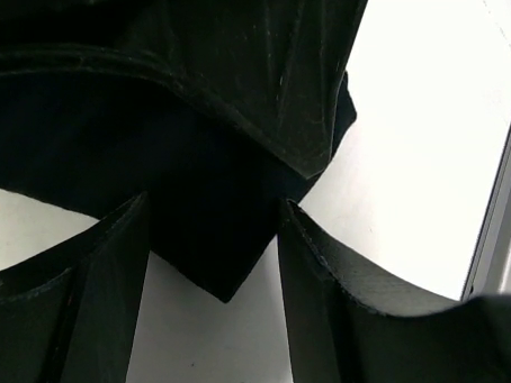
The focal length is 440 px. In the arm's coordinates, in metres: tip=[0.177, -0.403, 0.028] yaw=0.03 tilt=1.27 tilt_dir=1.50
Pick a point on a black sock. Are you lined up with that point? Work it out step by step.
Black sock: at (75, 153)
Where the gripper would land if it went straight down: (204, 216)
Offset right in the picture ≈ -0.046 m
Offset up in the picture ≈ 0.018 m
Picture right, in the arm's axes = (cos(yaw), sin(yaw)) = (cos(0.03), sin(0.03)) = (1.000, 0.030)
Picture up, in the arm's axes = (-sin(yaw), cos(yaw)) = (-0.030, 1.000)
Move = offset right · picture right + offset up · picture up = -0.046 · (1.000, 0.030) + 0.018 · (-0.030, 1.000) = (-0.047, 0.017) m
New position = tip + move = (0.177, -0.403) + (-0.047, 0.017) = (0.130, -0.386) m
Distance to move = √((-0.047)² + 0.017²) = 0.050 m
Lined up (within 0.02 m)? 0.050 ≥ 0.02, so no
